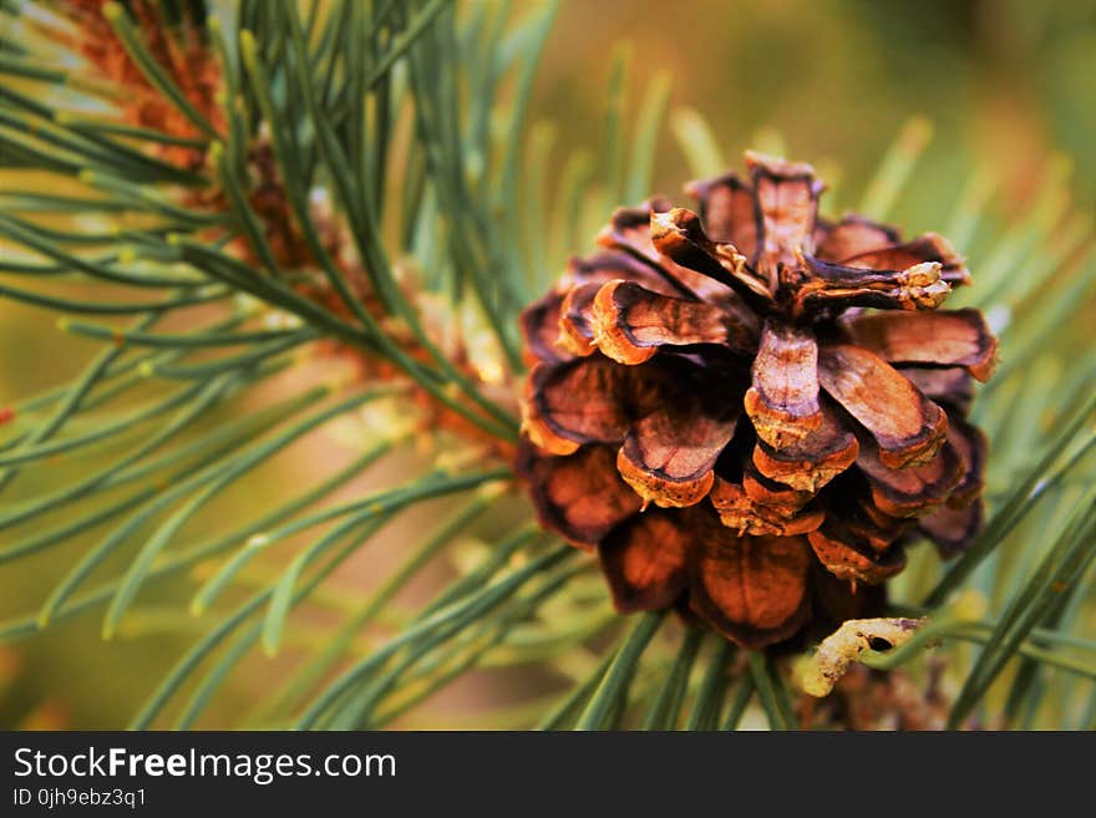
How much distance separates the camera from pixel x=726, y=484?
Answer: I'd say 14.9 centimeters.
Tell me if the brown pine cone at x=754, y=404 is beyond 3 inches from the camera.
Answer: yes
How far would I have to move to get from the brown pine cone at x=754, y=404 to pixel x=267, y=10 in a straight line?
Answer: Somewhere around 6.2 centimeters.
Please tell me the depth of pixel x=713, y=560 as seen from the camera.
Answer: The depth is 15.6 centimeters.
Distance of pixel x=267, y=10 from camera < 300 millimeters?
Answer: yes
